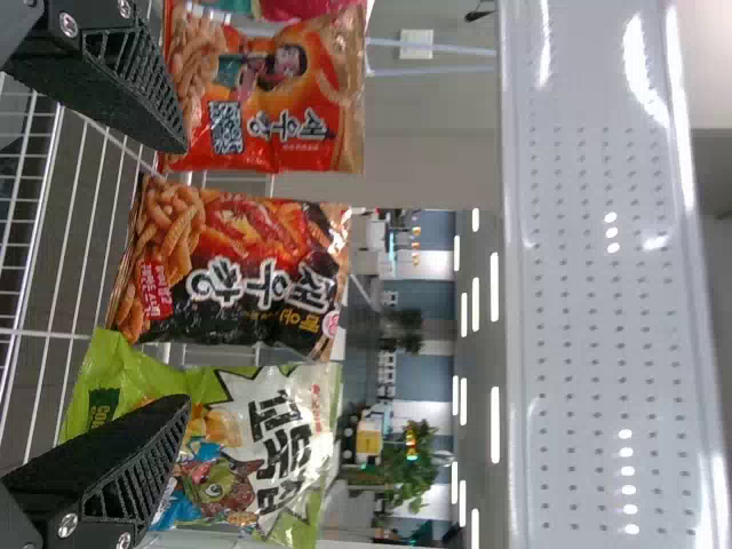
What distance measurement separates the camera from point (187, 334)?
0.388m

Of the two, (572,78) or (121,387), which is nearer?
(121,387)

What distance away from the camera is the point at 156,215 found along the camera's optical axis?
15.54 inches

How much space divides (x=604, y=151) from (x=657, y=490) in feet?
1.078

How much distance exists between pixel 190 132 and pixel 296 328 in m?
0.216

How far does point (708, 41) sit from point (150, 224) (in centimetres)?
192.8

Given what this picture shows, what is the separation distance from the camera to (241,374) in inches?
15.98

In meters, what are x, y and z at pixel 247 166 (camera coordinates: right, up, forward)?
(-0.126, 0.108, 0.461)

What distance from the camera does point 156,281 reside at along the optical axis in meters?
0.374

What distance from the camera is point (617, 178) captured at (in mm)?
458

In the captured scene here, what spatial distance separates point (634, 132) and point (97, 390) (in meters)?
0.553

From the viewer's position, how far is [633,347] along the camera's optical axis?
424 millimetres

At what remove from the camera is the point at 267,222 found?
0.413 metres

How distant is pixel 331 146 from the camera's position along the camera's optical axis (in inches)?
17.23

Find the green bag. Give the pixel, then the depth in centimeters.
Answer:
(269, 439), 37.9 centimeters

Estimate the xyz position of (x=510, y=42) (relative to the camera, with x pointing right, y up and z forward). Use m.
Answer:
(0.154, 0.254, 0.495)
